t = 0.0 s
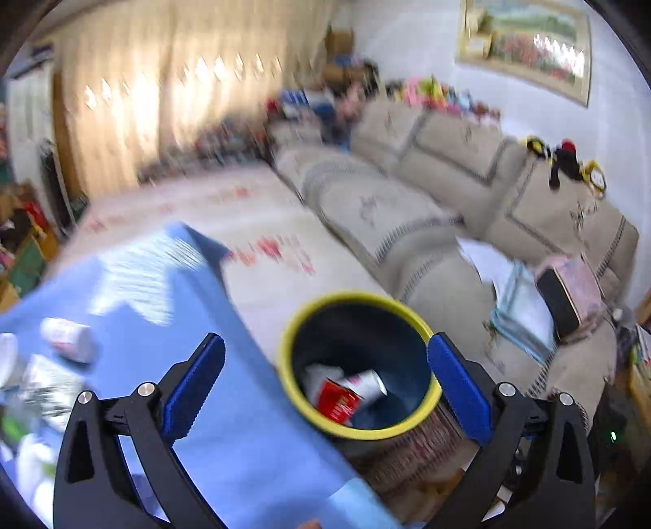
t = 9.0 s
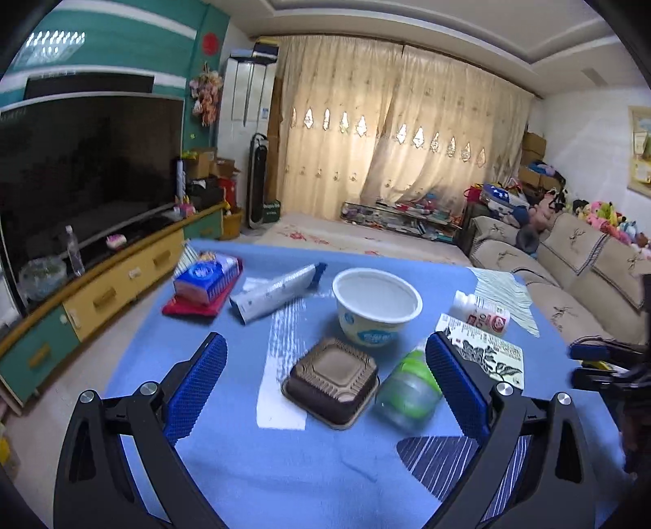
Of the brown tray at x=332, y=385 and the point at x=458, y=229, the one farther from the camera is the point at x=458, y=229.
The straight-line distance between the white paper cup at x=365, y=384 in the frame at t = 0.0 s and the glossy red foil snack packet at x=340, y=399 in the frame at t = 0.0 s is 61 millimeters.
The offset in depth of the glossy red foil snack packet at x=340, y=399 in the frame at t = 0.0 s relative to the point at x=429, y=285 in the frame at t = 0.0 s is -426 millimeters.
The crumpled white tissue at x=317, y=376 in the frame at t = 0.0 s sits 442 millimeters from the camera.
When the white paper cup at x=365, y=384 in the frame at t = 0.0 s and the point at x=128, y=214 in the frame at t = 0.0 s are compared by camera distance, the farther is the point at x=128, y=214 in the frame at t = 0.0 s.
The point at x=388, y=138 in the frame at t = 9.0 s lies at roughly 2449 millimeters from the camera.
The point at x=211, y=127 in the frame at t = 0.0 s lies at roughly 2204 millimeters from the camera.
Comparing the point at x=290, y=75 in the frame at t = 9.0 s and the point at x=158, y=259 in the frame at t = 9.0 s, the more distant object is the point at x=290, y=75 in the frame at t = 9.0 s.
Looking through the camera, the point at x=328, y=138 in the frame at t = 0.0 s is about 1916 millimeters away.
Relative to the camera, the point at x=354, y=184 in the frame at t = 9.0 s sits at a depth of 2754 millimeters.
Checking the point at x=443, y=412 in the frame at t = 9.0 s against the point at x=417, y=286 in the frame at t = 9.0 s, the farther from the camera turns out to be the point at x=417, y=286 in the frame at t = 9.0 s.
